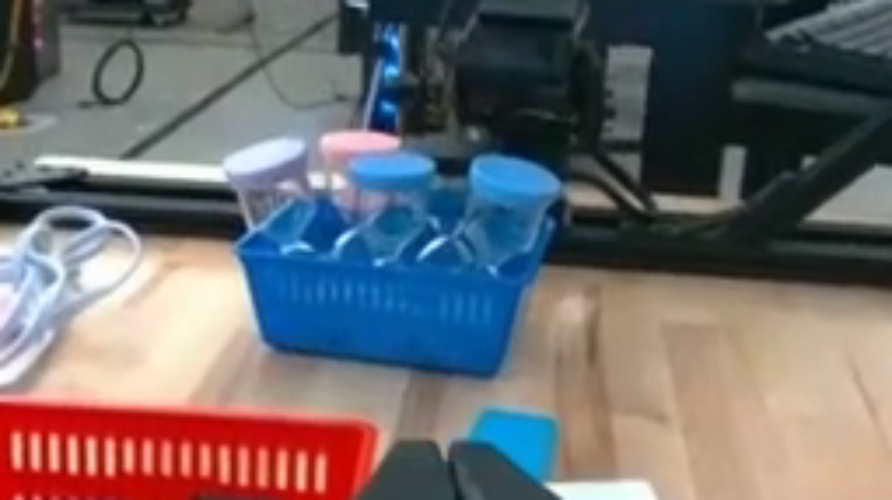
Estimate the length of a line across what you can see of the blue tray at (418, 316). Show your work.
Actual size ≈ 14.1 cm
Opposite edges: (247, 282), (523, 299)
Apparent size = √((523 − 247)² + (299 − 282)²) = 277 px
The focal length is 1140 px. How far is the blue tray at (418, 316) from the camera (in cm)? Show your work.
Distance = focal length × actual size / apparent size = 1140 × 14.1 / 277 = 58.0 cm
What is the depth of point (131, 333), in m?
0.614
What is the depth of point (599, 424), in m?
0.528
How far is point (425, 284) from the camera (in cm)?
56.0
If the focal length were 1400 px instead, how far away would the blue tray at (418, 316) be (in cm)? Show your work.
Distance = focal length × actual size / apparent size = 1400 × 14.1 / 277 = 71.3 cm
